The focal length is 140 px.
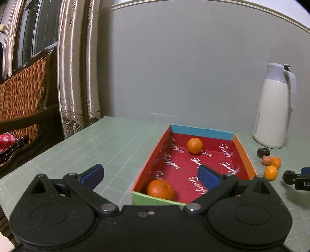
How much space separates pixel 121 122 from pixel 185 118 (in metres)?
0.25

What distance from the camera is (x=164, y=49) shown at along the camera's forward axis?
49.9 cm

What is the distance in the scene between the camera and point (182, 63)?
1.635 ft

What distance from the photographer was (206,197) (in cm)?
6.6

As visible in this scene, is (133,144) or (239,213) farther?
(133,144)

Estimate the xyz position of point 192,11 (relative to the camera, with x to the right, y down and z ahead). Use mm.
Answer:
(156, -470, 404)

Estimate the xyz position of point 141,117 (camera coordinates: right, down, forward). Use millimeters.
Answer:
(-47, -61, 629)

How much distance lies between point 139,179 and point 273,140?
426 millimetres

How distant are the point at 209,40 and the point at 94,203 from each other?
581 mm

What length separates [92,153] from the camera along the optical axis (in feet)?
1.08

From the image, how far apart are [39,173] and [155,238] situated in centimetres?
31.9

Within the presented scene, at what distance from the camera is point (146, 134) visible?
0.44 metres

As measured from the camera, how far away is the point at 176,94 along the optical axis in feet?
1.79

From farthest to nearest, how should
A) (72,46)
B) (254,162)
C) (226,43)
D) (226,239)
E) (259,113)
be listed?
(72,46), (226,43), (259,113), (254,162), (226,239)

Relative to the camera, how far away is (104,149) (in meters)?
0.35

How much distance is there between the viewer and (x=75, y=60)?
18.93 inches

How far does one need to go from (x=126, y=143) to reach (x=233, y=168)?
27.2cm

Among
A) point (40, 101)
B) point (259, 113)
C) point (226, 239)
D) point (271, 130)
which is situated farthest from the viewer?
point (40, 101)

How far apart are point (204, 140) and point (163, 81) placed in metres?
0.31

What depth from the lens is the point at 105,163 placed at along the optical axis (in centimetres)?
29.5

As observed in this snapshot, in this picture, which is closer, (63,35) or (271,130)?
(271,130)

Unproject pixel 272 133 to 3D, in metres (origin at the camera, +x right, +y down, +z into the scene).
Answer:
(0.367, 0.006, 0.330)

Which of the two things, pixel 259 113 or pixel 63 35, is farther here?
pixel 63 35
